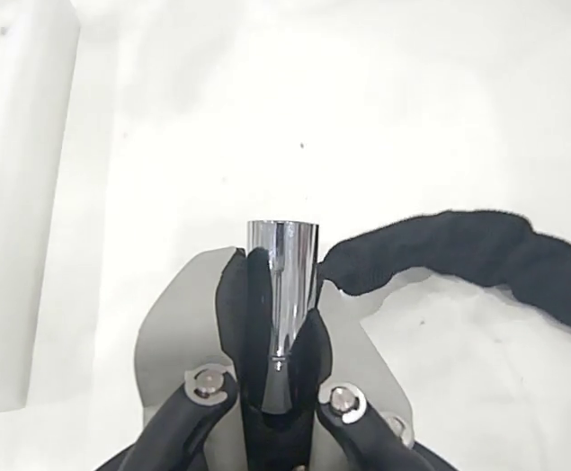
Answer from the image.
[request] Camera distance of the shiny metal cylinder located at (280, 288)? Tell me briefly.
[reply] The camera is separated from the shiny metal cylinder located at (280, 288) by 10.7cm.
[request] I wonder if the point at (459, 288) is further away from the camera than the point at (216, 464).
[reply] Yep
[request] What depth does the camera see the point at (422, 109) at? Tell me briefly.
[reply] The point at (422, 109) is at a depth of 25.7cm.
